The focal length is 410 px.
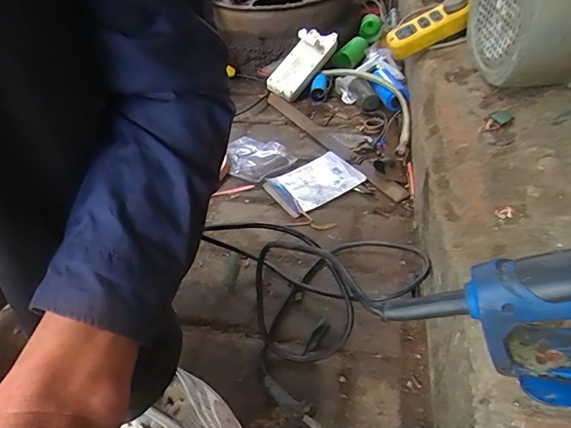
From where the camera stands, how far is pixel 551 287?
0.801 ft

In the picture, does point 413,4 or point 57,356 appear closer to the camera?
point 57,356

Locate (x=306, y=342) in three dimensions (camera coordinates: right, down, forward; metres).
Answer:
(0.026, 0.156, 0.502)

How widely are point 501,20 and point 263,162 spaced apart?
422 millimetres

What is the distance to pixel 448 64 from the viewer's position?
26.92 inches

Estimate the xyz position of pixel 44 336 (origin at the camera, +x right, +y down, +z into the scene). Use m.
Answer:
(-0.122, 0.062, 0.208)

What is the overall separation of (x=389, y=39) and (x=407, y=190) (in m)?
0.320

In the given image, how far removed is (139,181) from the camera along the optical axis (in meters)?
0.244

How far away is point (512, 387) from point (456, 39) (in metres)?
0.611

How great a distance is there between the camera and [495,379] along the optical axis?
307mm

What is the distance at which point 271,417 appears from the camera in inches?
17.34

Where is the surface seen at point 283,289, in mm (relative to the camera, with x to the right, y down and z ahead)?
(-2, 103, 568)

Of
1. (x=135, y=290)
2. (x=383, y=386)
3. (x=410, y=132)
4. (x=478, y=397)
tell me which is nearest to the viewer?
(x=135, y=290)

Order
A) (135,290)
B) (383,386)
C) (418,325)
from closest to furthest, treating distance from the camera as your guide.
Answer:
(135,290)
(383,386)
(418,325)

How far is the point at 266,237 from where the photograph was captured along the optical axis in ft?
2.109

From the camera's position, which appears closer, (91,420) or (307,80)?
(91,420)

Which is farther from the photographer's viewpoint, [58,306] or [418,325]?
[418,325]

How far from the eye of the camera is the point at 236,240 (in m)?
0.642

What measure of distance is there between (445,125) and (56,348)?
22.00 inches

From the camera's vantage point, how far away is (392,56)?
101.0 centimetres

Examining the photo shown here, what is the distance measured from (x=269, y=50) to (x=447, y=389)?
92.6cm

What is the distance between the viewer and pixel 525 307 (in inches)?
9.66

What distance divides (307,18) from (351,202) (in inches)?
24.12
